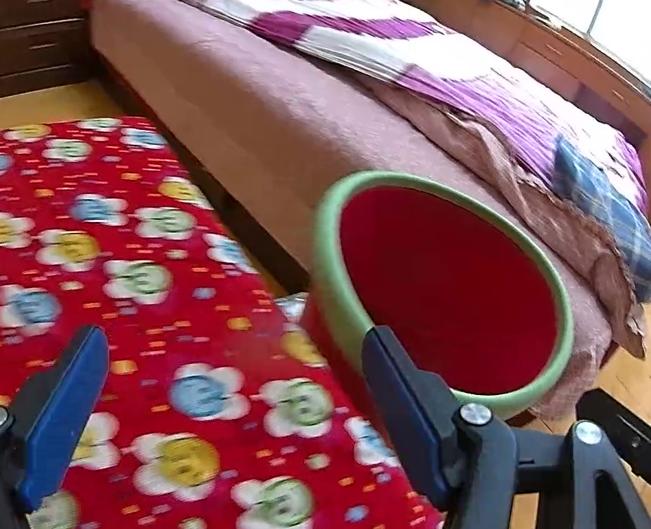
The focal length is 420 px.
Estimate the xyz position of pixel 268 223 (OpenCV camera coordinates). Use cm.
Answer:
(-12.5, -9.0, 92.3)

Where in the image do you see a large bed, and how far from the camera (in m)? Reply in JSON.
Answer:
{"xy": [314, 96], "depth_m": 0.811}

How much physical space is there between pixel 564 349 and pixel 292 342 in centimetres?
22.2

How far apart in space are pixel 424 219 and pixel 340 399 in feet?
0.81

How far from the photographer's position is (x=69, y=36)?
1.19 m

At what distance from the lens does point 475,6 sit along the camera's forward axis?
2472 mm

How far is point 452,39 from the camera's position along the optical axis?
5.567 feet

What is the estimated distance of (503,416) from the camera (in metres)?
0.26

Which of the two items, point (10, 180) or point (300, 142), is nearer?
point (10, 180)

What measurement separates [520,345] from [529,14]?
2987 millimetres

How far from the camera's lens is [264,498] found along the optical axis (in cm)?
18.2

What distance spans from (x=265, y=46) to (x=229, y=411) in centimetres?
96.3

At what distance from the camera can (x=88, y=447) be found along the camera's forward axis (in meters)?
0.17

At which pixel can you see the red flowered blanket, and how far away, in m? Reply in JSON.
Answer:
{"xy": [121, 288], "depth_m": 0.234}

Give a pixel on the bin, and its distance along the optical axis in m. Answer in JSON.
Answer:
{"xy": [444, 316], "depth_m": 0.471}

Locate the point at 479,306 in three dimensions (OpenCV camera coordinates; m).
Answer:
(0.169, 0.048, 0.438)

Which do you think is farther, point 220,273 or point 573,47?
point 573,47

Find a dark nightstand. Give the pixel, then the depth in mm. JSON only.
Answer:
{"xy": [39, 27], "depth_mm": 1078}

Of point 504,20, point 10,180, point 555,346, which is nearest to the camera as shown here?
point 10,180

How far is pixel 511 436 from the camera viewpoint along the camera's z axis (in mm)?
75

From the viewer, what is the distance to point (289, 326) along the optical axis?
10.19 inches
